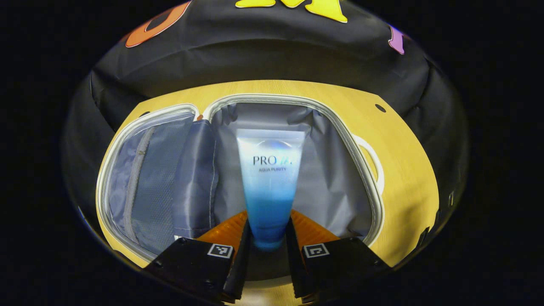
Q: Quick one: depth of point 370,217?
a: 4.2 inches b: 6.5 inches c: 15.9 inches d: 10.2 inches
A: a
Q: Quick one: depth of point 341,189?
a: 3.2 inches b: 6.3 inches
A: b
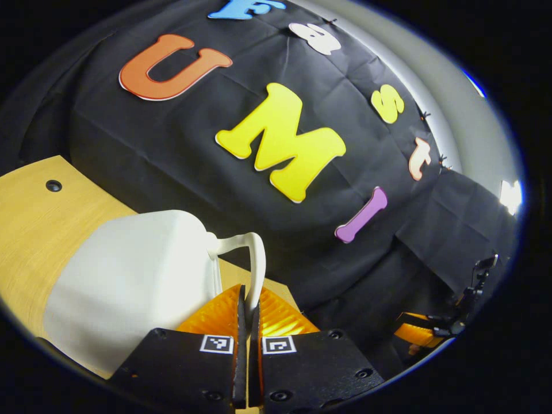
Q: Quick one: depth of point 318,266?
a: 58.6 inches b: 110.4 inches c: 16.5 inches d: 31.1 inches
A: d
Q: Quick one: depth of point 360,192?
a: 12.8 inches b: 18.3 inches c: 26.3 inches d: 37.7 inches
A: c
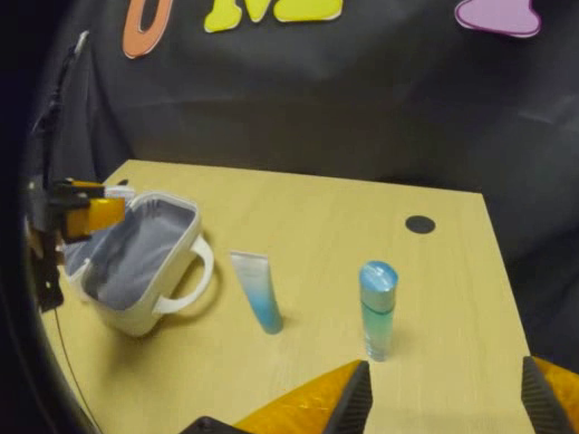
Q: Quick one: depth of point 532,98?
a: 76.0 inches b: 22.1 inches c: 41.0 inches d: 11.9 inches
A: b
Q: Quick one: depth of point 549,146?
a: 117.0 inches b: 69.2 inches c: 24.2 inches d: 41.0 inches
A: c
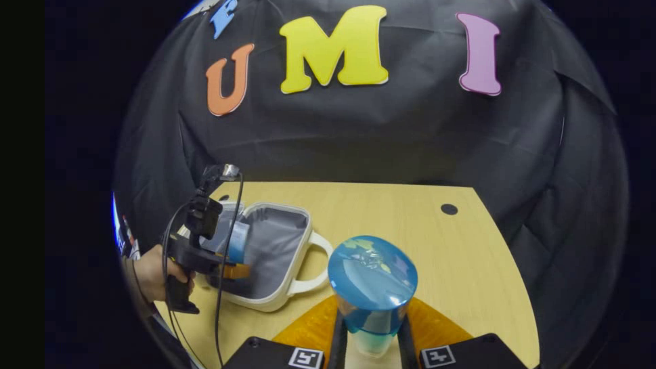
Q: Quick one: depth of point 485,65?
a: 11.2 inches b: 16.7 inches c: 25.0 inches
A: b
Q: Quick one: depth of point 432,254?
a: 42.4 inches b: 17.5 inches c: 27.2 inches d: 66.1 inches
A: b
